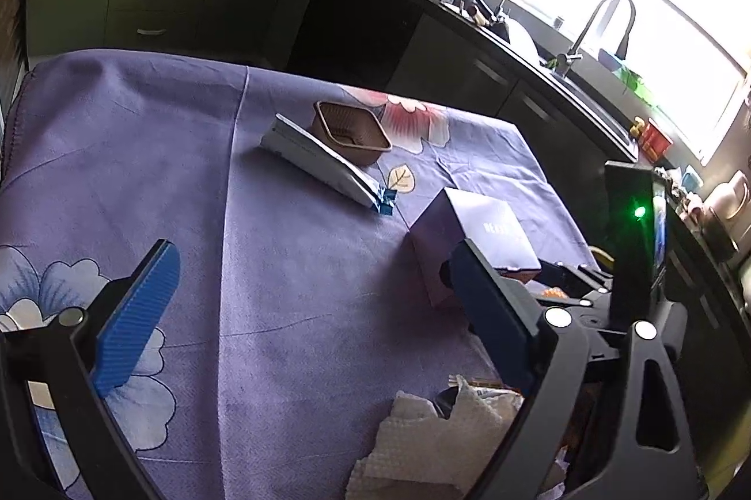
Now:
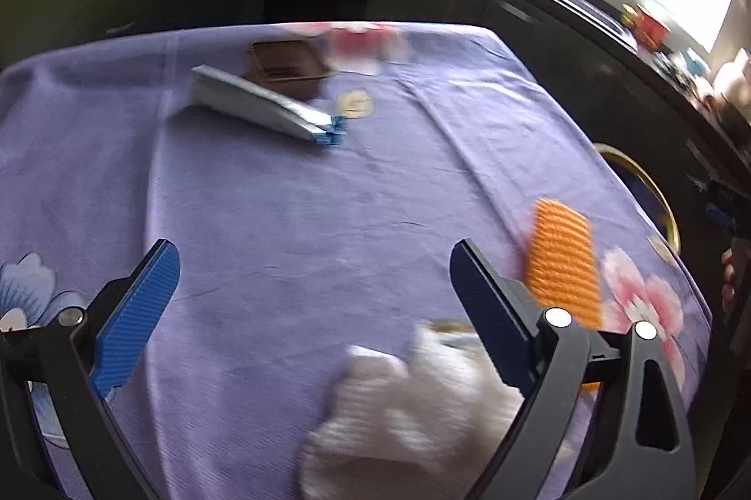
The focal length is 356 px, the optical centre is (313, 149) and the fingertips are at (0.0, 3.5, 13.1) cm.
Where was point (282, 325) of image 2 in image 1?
[337, 368]
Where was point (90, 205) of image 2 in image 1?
[158, 225]
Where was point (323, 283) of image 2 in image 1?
[373, 336]
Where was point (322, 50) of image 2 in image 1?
[380, 123]
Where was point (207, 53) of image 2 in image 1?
[279, 100]
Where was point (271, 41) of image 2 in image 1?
[339, 103]
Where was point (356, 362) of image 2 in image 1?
[398, 403]
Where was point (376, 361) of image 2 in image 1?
[415, 403]
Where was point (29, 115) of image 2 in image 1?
[93, 111]
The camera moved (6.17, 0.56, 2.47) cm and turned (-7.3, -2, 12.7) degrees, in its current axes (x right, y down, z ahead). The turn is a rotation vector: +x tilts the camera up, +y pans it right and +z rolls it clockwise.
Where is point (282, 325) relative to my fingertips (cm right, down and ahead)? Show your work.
Match in image 1: (337, 368)
Lens distortion: too large to triangulate
Estimated depth: about 16.7 cm
Right of the camera: about -1.6 cm
Down from the camera: about 9.1 cm
From the fingertips = (right, down, depth) - fingertips = (-1.6, 9.1, 16.7) - (0.0, 3.5, 13.1) = (-1.6, 5.6, 3.6) cm
Between the fingers? no
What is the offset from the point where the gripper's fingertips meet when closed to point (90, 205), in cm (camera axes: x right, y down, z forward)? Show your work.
Match in image 1: (158, 225)
Lens distortion: too large to triangulate
Estimated depth: about 19.6 cm
Right of the camera: about -14.5 cm
Down from the camera: about 3.7 cm
From the fingertips = (right, down, depth) - fingertips = (-14.5, 3.7, 19.6) - (0.0, 3.5, 13.1) = (-14.5, 0.2, 6.5) cm
Between the fingers? no
